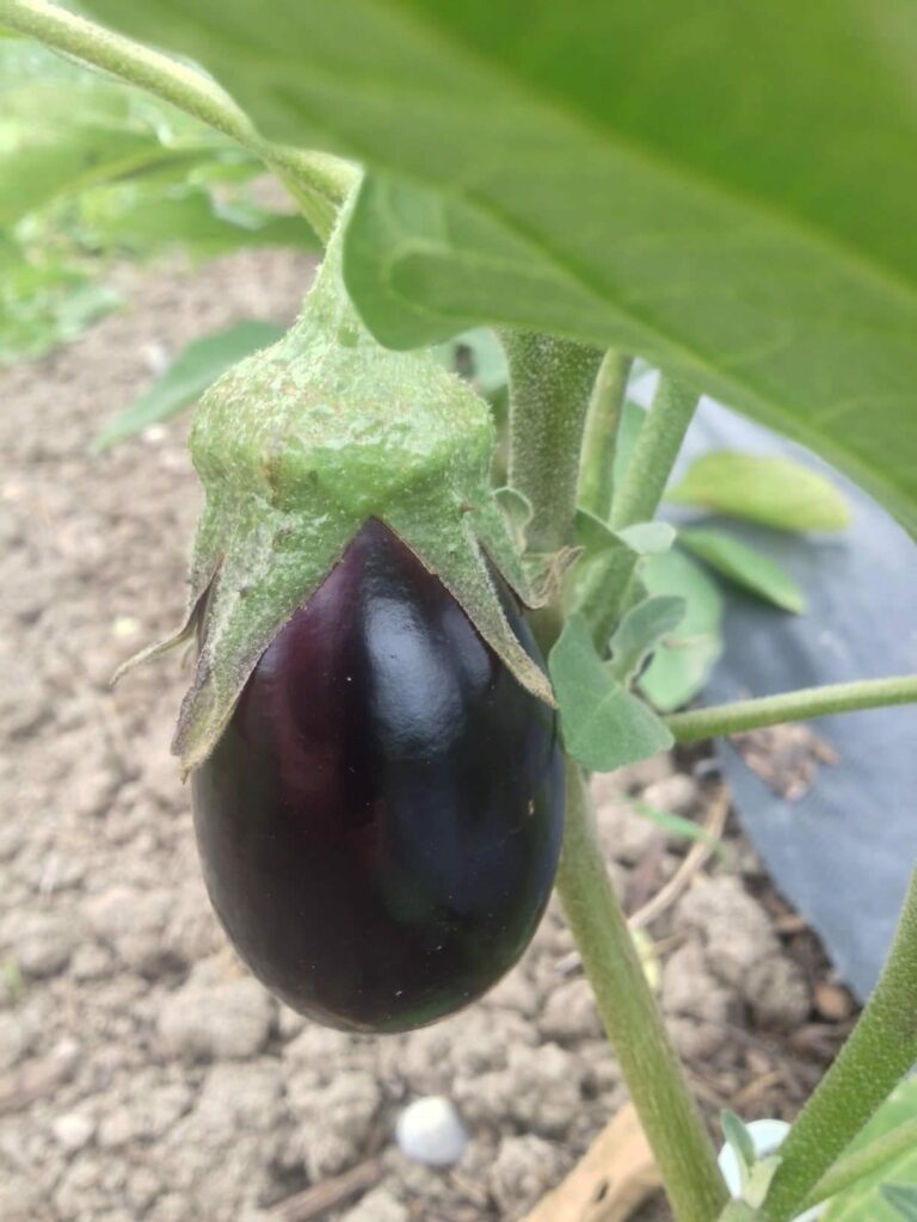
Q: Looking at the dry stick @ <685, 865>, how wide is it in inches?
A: 0.3 inches.
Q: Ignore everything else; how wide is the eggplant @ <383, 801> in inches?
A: 2.9 inches.
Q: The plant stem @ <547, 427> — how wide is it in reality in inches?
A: 0.6 inches.
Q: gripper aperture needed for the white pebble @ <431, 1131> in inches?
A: 0.9 inches.
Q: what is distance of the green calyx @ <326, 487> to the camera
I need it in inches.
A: 15.0 inches.
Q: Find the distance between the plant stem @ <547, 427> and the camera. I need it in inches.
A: 16.5 inches.
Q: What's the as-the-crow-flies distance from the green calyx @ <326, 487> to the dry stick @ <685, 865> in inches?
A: 15.9 inches.
